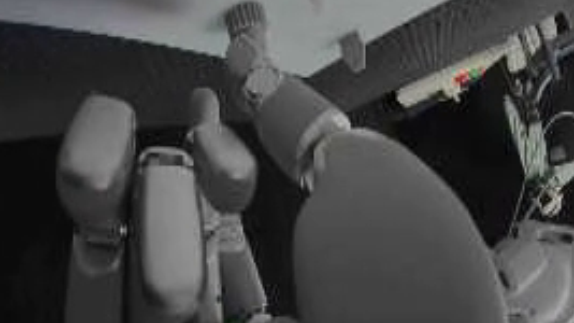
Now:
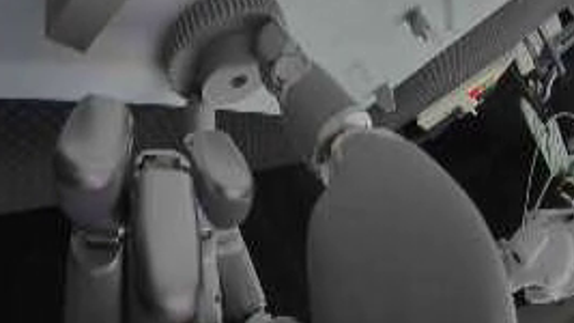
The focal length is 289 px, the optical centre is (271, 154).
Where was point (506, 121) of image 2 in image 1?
[489, 114]
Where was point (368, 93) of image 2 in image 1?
[330, 41]
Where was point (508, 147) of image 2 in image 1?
[486, 141]
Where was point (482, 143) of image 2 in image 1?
[460, 131]
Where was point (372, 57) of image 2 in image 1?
out of view
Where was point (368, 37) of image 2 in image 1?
out of view
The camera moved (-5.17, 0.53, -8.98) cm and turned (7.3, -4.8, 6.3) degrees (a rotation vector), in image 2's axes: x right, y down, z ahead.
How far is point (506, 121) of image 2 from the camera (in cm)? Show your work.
Same point in image 1: (489, 114)
Lens distortion: too large to triangulate
Depth ≈ 198.9 cm
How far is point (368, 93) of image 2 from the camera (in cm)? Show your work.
Same point in image 1: (330, 41)
Lens distortion: too large to triangulate
Depth ≈ 32.2 cm
